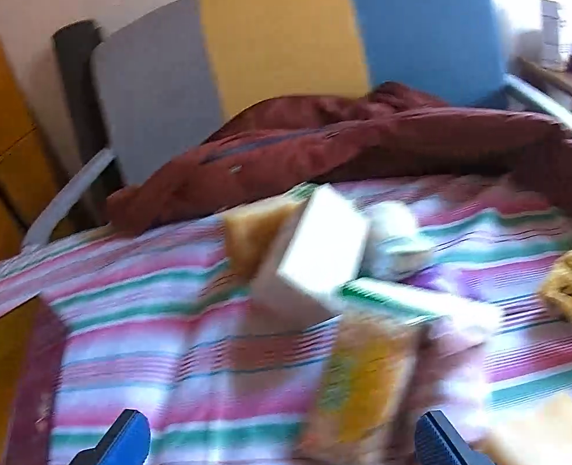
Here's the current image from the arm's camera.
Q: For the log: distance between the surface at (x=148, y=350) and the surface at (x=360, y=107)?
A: 43.7 centimetres.
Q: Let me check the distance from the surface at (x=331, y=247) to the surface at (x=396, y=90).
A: 65.3 centimetres.
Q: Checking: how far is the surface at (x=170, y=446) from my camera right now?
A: 20.8 centimetres.
